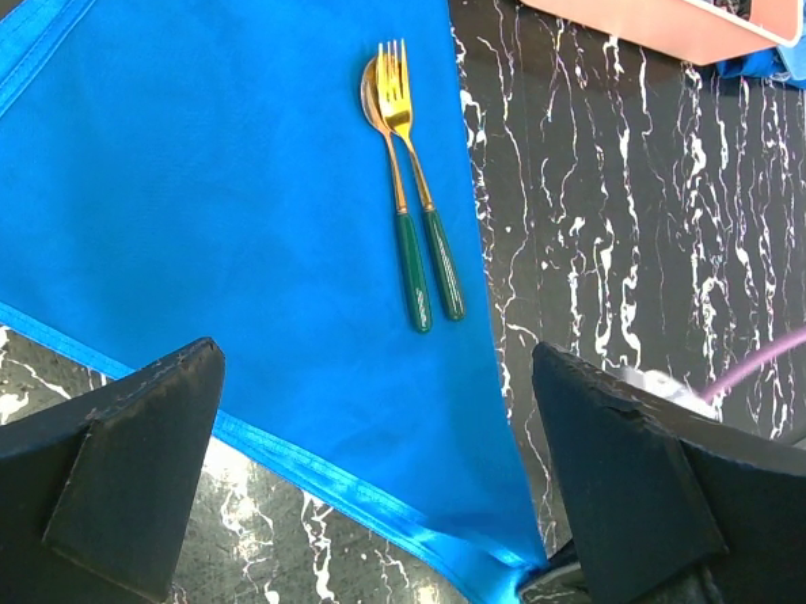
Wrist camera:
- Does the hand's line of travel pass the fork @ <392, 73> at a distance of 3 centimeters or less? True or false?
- False.
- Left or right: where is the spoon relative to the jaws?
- Right, no doubt.
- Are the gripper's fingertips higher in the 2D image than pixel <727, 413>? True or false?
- True.
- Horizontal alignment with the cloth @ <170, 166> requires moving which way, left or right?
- Looks like left.
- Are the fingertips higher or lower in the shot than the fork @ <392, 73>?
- In the shot, the fingertips appear lower than the fork @ <392, 73>.
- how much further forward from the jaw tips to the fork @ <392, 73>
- Still 24.7 centimeters.
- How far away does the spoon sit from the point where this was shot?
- It's 35.5 centimeters away.
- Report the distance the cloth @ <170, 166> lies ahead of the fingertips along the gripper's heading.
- Something like 15.0 centimeters.
